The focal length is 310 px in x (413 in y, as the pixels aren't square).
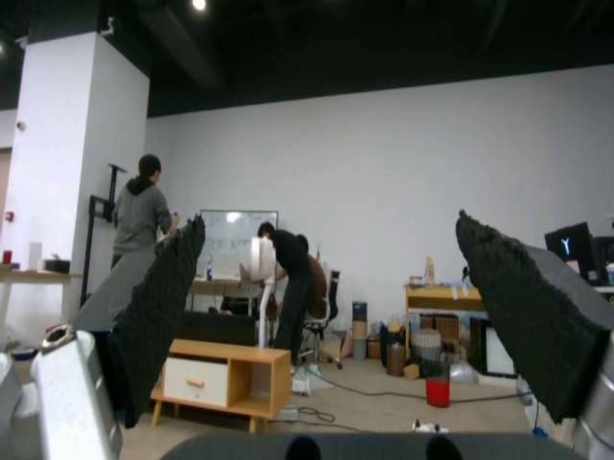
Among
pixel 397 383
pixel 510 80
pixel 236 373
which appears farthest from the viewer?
pixel 510 80

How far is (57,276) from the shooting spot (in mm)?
2538

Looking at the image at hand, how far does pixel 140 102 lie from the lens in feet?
15.039

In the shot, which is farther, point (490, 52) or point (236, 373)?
point (490, 52)

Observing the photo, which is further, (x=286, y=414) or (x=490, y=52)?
(x=490, y=52)

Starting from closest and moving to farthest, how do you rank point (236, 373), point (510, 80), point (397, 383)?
point (236, 373) → point (397, 383) → point (510, 80)

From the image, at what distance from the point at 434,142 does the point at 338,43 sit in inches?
76.95

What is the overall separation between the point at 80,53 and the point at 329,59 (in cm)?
338.8

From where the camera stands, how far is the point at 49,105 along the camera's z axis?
12.589 ft

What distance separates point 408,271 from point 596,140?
2.634 metres

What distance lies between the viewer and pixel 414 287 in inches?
143.16

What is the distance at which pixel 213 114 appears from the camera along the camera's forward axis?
530.5 cm

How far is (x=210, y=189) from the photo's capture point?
202.52 inches

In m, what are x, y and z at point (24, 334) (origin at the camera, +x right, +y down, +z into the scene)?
(-3.003, 0.839, 3.274)

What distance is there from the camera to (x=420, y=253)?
419.1 centimetres

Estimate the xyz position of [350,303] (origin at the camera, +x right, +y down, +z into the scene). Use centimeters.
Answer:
(59.5, 78.6, 437.5)

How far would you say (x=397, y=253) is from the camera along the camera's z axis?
14.013ft

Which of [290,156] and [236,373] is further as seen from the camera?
[290,156]

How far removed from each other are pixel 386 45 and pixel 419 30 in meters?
0.513

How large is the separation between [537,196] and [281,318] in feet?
11.361

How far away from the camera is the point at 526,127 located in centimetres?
411.5

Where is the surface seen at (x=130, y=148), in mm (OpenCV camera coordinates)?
(-2511, -858, 4367)

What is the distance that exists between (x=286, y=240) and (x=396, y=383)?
155.0 cm
